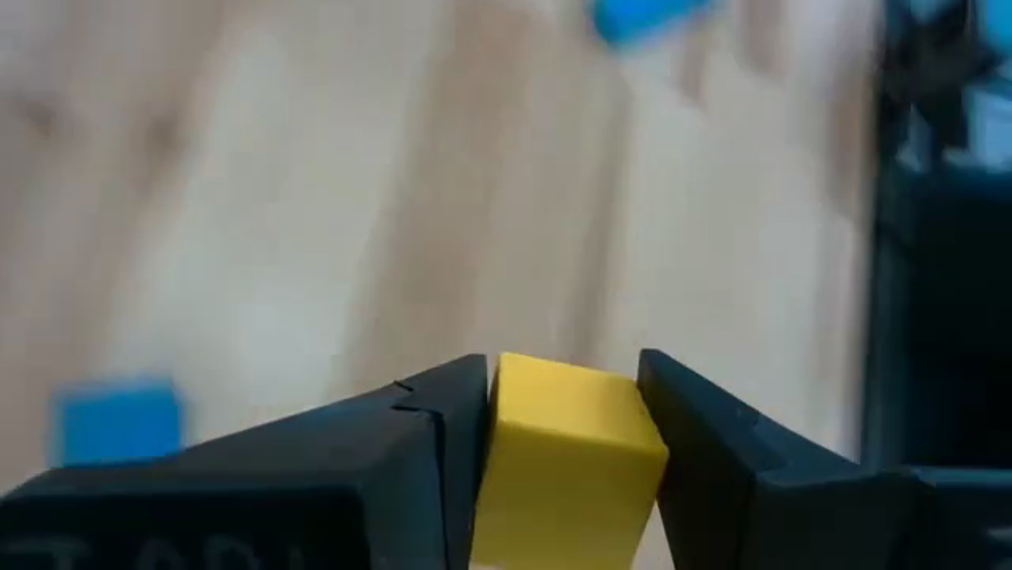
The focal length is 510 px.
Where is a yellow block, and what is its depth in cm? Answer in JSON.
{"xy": [577, 453], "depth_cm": 8.0}
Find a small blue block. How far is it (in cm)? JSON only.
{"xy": [117, 420], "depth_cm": 19.3}
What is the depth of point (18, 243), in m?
0.205
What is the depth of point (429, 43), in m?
0.249
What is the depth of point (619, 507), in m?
0.084
